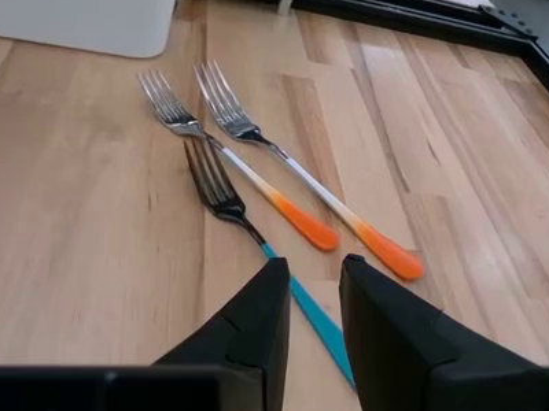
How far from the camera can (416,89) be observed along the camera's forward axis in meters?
0.42

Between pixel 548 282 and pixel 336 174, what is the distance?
158 millimetres

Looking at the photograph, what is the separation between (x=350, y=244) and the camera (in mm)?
273

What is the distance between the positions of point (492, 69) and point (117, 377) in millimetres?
557

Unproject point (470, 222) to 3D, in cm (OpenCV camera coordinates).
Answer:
(13.9, 1.2, 31.4)

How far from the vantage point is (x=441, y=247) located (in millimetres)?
291

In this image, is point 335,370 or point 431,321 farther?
point 335,370

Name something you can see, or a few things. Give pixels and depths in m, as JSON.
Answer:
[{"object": "orange-handled forks", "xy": [305, 223], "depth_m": 0.270}, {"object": "mid-table teal-handled fork", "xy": [254, 239], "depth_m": 0.255}]

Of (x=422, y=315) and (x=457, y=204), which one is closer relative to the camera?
(x=422, y=315)

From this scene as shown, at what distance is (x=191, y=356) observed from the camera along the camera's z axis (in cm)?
6.1

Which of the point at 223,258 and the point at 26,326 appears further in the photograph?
the point at 223,258

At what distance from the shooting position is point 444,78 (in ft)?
1.48

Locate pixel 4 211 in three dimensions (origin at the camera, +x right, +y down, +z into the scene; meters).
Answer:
(-0.138, 0.003, 0.228)

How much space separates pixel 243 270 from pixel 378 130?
18.4 cm

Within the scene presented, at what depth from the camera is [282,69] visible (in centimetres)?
38.6

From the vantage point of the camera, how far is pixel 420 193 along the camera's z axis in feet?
1.05

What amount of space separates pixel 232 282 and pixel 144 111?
0.14m

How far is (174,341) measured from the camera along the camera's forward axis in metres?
0.21
